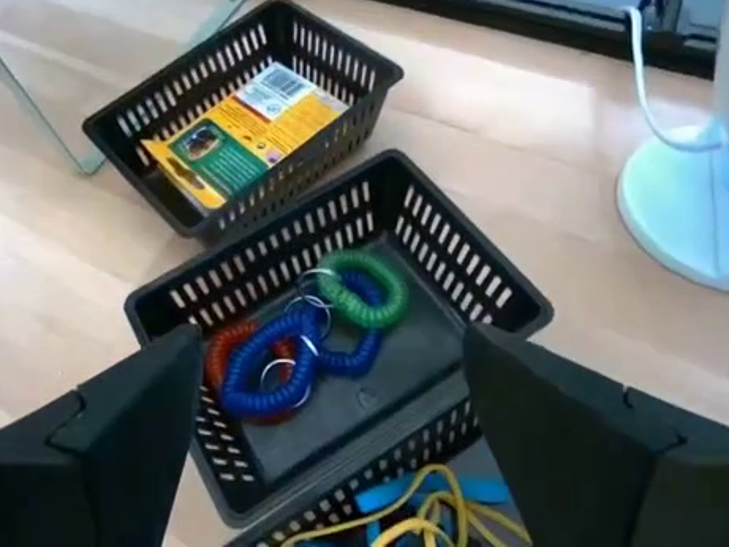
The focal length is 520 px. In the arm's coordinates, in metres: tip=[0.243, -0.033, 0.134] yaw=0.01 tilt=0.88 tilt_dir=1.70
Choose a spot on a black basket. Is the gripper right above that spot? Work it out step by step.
Black basket: pixel (280, 33)
Spot straight below the gripper: (359, 435)
Offset right in the picture ≈ -0.035 m
Offset up in the picture ≈ 0.265 m
Picture right, in the arm's axes = (cos(yaw), sin(yaw)) = (cos(0.01), sin(0.01)) = (1.000, 0.010)
Picture up, in the arm's axes = (-sin(yaw), cos(yaw)) = (-0.010, 1.000)
Move = offset right * picture right + offset up * picture up = -0.035 * (1.000, 0.010) + 0.265 * (-0.010, 1.000) = (-0.038, 0.265) m
Goal = tip + move = (0.243, -0.033) + (-0.038, 0.265) = (0.205, 0.232) m
Length of the move = sqrt((-0.038)^2 + 0.265^2) = 0.268 m
Lined up (within 0.02 m)? 0.268 >= 0.02, so no
